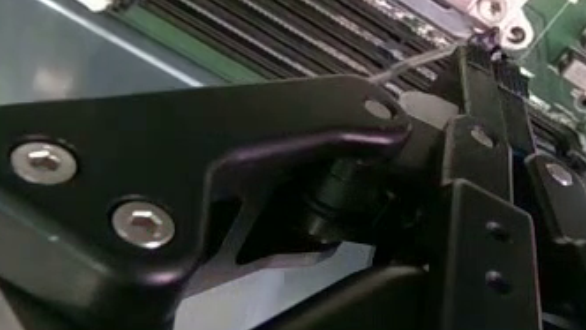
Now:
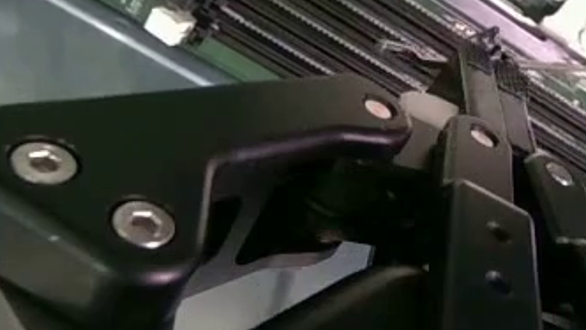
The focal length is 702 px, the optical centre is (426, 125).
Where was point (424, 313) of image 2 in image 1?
on the gripper
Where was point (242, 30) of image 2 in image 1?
[167, 0]
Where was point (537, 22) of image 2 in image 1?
out of view
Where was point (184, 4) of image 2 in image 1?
out of view
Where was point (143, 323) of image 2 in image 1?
on the gripper
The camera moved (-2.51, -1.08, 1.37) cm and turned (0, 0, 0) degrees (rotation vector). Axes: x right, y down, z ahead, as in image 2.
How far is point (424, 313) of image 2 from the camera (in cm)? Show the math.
In image 1: it moves with the camera, so can't triangulate
Depth by eye: about 8.2 cm
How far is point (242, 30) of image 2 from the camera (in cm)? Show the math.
In image 1: (167, 0)
Lens distortion: small
With the camera's turn undone = (167, 0) rotated by (0, 0, 0) degrees = (167, 0)
Disparity in x = 167 - 242 = -75 px
Pixels from centre = 167 - 426 = -259 px
Depth = (focal length * move right - pixels from centre * move ahead) / disparity = (702 * (-2.51) - (-259) * 1.37) / (-75) = (-1762.02 - (-354.83)) / (-75) = -1407.19 / (-75) = 18.8 cm
